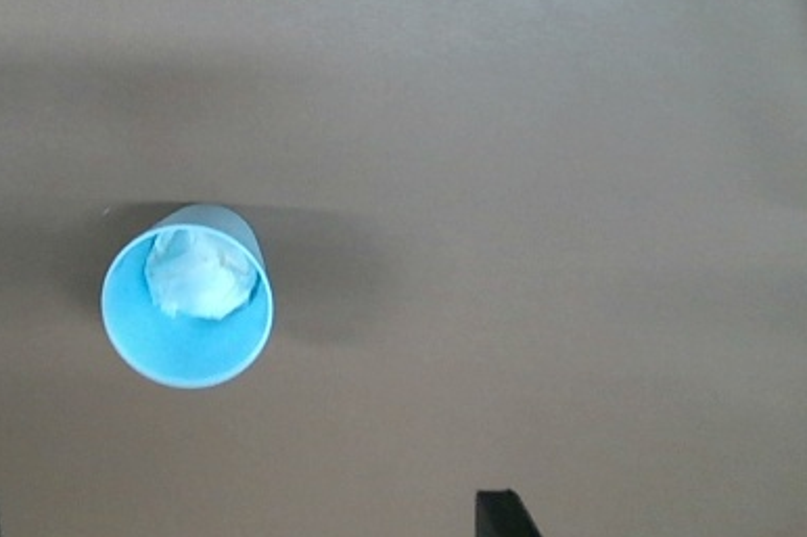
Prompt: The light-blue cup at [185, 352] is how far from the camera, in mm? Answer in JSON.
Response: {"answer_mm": 396}

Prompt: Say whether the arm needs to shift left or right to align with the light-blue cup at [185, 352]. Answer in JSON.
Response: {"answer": "left"}

